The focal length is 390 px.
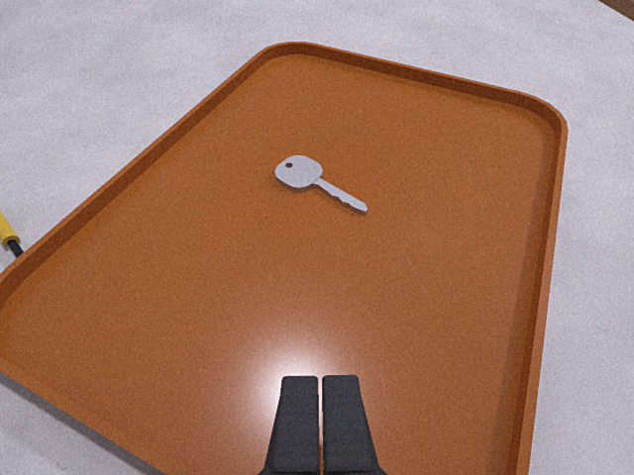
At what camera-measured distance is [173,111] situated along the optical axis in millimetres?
239

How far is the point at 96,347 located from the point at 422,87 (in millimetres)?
232

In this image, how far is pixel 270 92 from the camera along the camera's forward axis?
0.812 ft

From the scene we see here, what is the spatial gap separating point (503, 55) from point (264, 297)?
25.9 cm

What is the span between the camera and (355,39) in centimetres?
30.0

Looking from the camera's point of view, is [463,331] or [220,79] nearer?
[463,331]

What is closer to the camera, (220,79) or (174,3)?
(220,79)

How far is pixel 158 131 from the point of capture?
0.744ft

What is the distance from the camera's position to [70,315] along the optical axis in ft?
0.493

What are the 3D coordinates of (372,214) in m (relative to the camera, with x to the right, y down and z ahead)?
(0.027, -0.011, 0.184)

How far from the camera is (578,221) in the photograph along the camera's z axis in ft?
0.612

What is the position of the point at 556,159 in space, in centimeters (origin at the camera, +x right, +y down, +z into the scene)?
(12.4, -4.0, 20.1)

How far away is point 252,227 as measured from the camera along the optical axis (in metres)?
0.179

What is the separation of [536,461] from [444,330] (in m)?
0.049

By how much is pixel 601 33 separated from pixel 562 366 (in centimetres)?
30.2

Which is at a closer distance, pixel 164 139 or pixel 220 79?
pixel 164 139

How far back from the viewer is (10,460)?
12.2cm
